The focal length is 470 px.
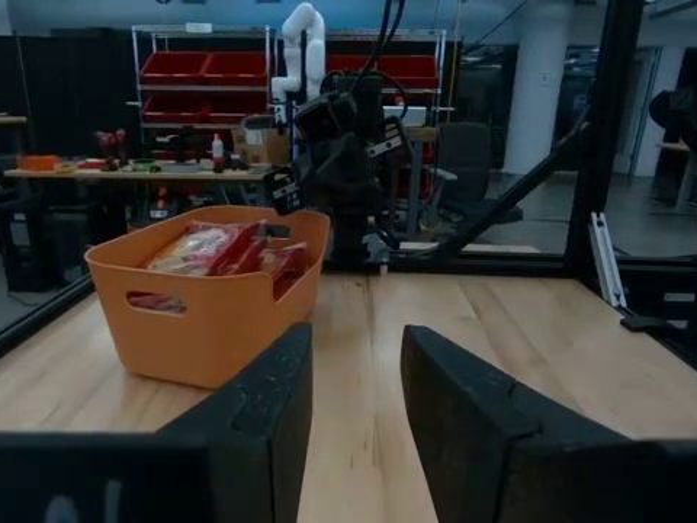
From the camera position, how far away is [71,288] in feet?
2.010

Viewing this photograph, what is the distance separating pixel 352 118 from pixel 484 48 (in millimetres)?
4505

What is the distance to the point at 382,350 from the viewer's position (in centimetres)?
51.0

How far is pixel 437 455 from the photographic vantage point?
0.084 m

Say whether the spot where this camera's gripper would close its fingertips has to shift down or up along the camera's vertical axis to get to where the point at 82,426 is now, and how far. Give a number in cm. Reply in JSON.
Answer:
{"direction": "down", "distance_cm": 11.3}

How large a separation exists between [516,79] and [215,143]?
3.079m

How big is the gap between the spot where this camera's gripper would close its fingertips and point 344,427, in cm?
29.6

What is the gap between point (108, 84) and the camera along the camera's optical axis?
3.532m

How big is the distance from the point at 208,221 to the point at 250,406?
1.873ft

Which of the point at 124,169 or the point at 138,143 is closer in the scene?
the point at 124,169

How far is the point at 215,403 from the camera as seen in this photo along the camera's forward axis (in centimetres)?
6.6

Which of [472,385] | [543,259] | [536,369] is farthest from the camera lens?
[543,259]

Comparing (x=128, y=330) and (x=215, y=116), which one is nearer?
(x=128, y=330)

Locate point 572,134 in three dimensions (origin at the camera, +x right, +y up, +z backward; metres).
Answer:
(0.334, 0.190, -0.722)

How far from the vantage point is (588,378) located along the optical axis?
0.476 metres

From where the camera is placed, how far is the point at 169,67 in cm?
347.2

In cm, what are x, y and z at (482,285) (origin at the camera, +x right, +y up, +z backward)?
(20.1, -3.6, -72.2)

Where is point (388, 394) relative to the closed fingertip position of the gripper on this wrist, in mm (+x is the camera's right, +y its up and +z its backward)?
(32, -101, -321)

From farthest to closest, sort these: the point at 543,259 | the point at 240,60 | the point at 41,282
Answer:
the point at 240,60
the point at 41,282
the point at 543,259

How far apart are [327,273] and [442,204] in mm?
2632

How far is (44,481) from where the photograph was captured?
0.034 m

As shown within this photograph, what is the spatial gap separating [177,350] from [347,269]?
0.391 m

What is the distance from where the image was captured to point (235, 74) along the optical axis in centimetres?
347.9

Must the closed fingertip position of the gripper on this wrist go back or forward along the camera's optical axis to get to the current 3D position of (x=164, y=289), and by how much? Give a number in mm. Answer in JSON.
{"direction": "forward", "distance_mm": 268}

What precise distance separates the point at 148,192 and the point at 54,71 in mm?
1604

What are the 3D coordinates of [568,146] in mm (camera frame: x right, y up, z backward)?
(328, 173, -723)

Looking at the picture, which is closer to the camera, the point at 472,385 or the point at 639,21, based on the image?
the point at 472,385
